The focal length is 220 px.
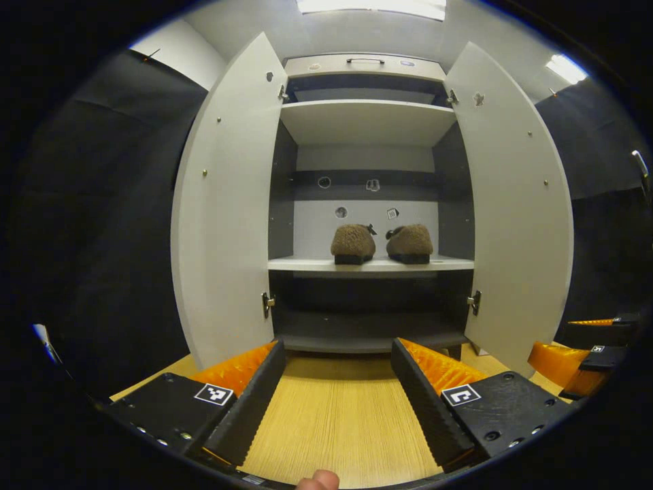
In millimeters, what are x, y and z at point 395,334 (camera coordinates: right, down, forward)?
(173, 262, 496)

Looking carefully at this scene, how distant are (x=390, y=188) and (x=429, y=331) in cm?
51.7

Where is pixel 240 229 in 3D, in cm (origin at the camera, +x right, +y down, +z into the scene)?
(-15.4, -3.2, 36.6)

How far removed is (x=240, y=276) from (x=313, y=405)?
0.346m

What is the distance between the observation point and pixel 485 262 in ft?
1.209

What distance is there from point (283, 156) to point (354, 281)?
50.4cm

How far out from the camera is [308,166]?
2.327ft

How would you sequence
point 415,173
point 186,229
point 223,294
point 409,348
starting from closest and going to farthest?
point 409,348 → point 186,229 → point 223,294 → point 415,173

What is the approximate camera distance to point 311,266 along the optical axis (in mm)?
446

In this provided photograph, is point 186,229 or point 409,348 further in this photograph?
point 186,229

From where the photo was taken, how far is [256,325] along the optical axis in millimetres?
402

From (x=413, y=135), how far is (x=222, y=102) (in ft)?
1.810

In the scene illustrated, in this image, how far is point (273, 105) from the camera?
435 mm

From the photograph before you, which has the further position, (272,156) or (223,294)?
(272,156)

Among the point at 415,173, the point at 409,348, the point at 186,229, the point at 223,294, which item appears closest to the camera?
the point at 409,348

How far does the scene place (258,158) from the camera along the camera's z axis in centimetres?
41.2

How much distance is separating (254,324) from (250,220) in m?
0.236

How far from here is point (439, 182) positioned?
2.047 feet

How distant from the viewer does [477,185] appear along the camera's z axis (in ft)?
1.266

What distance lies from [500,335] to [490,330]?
4.0cm

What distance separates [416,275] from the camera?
2.252 ft

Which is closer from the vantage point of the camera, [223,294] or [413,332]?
[223,294]

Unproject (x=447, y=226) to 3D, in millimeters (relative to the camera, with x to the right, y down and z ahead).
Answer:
(365, -66, 582)
